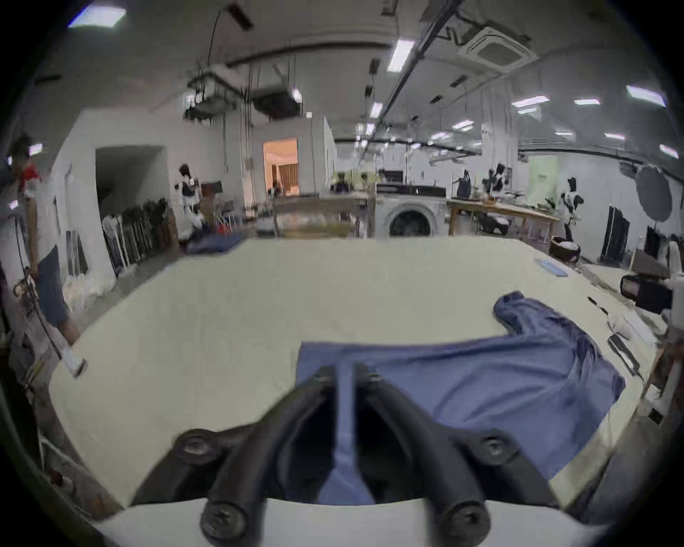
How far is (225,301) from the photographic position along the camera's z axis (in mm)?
485

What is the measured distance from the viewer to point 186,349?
0.319m

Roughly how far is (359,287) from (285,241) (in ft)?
1.899

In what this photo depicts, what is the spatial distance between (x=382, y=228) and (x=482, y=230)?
11.990ft

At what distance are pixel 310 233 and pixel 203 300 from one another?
1.383 m

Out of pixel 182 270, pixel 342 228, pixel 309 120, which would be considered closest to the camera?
pixel 182 270

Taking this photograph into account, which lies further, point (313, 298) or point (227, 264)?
point (227, 264)

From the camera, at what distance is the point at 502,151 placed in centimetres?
435.4

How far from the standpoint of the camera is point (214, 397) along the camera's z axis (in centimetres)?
24.2

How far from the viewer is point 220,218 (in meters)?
3.888

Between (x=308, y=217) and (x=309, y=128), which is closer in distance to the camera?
(x=308, y=217)

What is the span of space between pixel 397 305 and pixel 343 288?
6.21 inches

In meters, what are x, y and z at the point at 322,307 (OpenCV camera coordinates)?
(-0.047, 0.081, 0.479)

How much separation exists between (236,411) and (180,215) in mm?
5226

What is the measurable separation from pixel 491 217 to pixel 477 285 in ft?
14.254

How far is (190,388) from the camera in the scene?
0.805ft

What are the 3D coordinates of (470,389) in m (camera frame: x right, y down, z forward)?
(0.211, 0.190, 0.255)

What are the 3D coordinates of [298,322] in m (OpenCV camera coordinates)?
(-0.094, 0.105, 0.425)

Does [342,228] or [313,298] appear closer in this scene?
[313,298]

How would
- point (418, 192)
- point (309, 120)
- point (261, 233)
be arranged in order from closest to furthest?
point (418, 192) → point (261, 233) → point (309, 120)

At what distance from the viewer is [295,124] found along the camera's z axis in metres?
5.103

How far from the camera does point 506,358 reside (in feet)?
0.954

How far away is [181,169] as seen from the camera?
8.251ft
